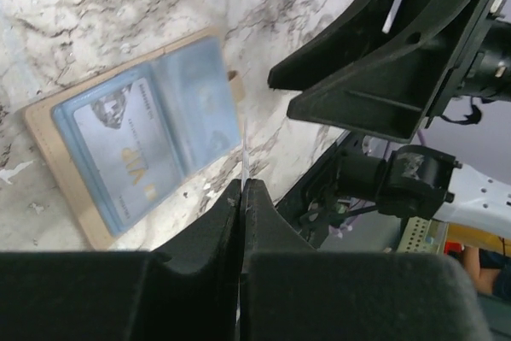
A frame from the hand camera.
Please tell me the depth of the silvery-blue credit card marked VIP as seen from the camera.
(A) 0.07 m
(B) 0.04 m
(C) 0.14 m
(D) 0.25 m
D

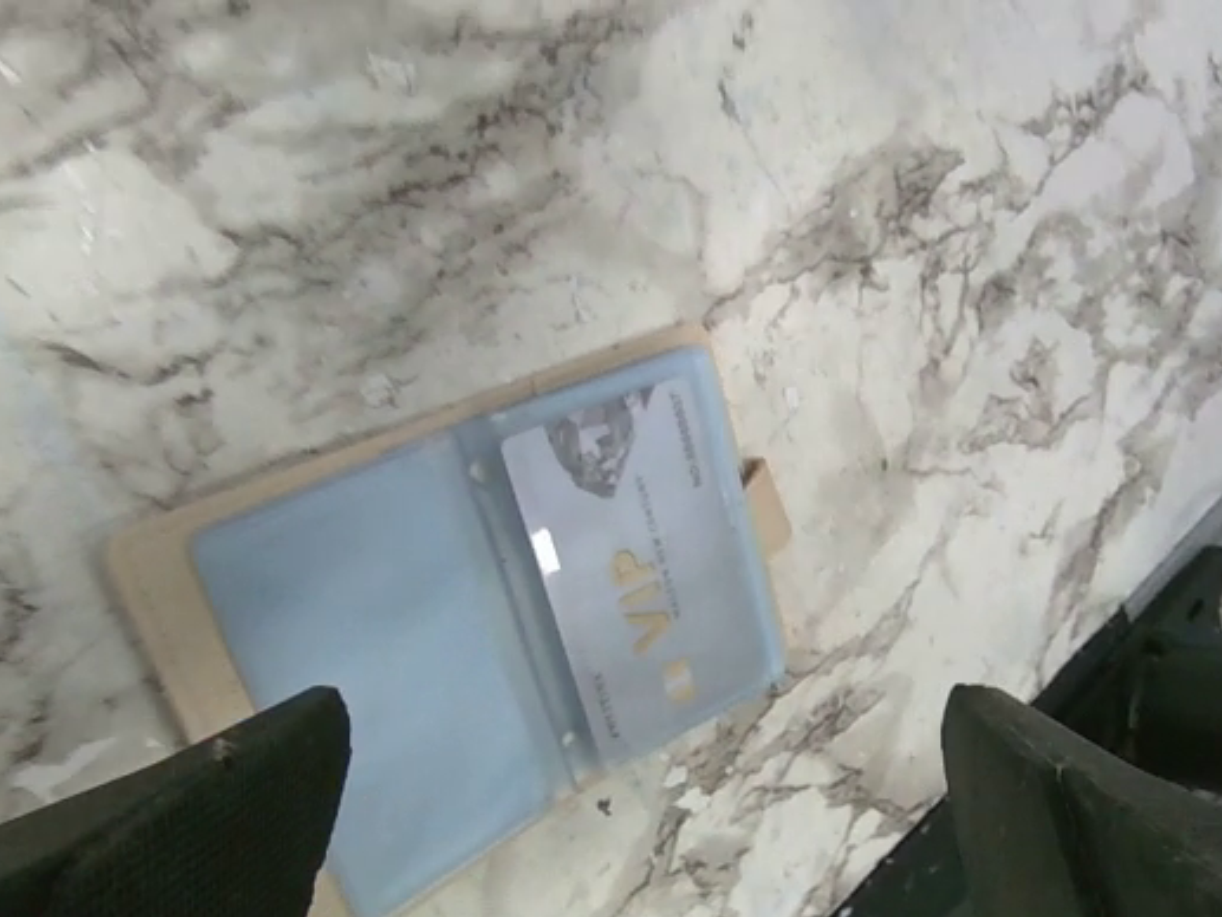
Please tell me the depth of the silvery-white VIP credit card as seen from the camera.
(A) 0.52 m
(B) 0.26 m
B

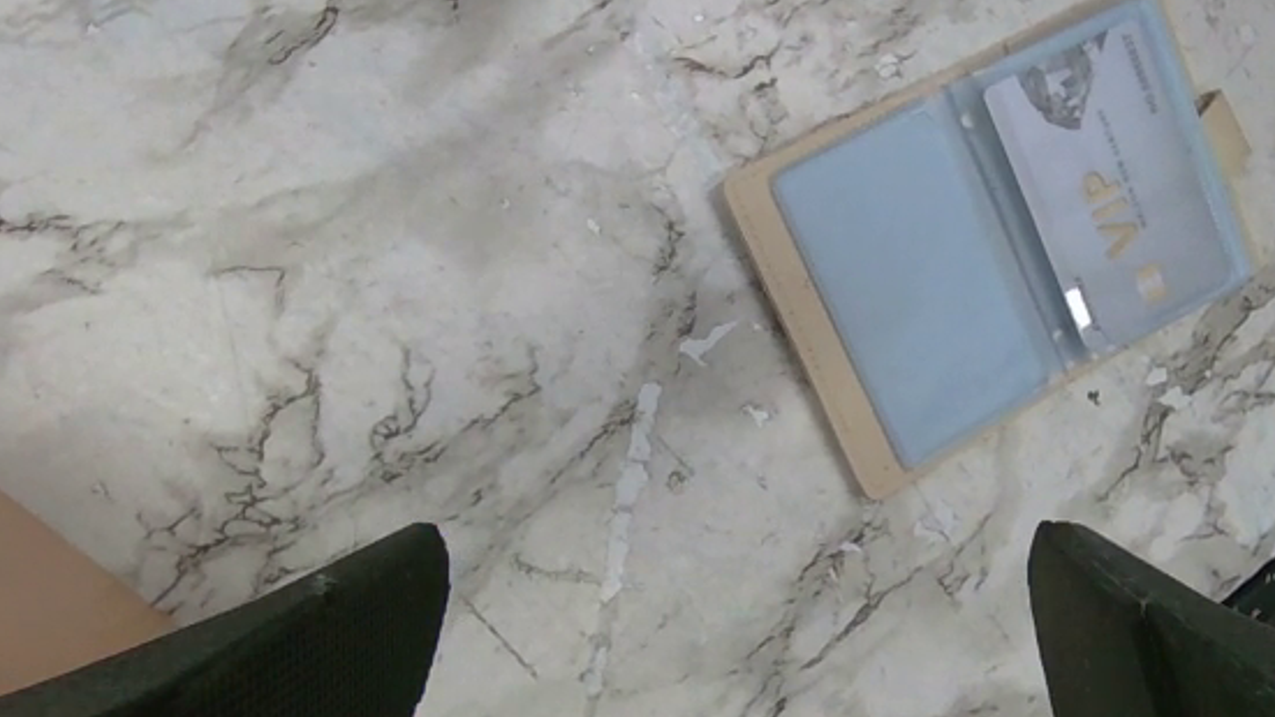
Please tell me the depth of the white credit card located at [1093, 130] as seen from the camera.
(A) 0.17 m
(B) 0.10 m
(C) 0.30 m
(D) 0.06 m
C

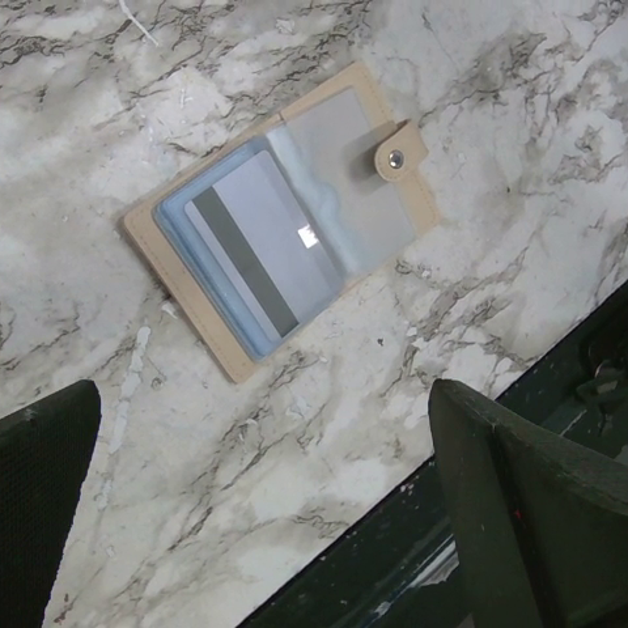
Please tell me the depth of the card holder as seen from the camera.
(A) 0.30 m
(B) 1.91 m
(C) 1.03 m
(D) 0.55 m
A

